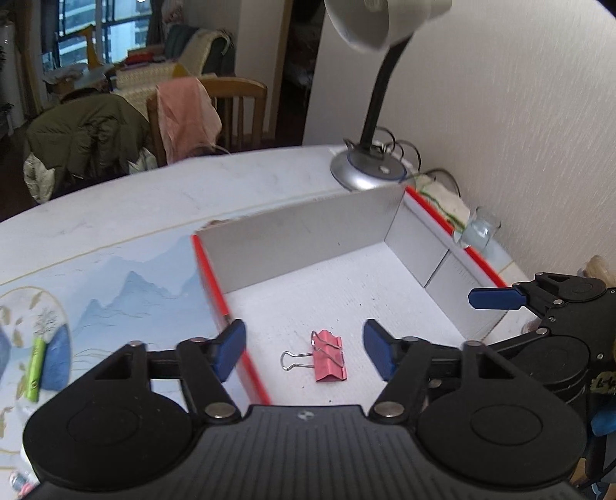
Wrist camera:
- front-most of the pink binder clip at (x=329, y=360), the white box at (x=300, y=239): pink binder clip
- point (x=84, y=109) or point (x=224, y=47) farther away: point (x=224, y=47)
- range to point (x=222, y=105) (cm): 106
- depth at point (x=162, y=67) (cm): 183
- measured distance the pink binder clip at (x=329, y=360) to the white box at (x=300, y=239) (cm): 15
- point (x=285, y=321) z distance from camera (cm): 33
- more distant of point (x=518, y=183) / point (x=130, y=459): point (x=518, y=183)
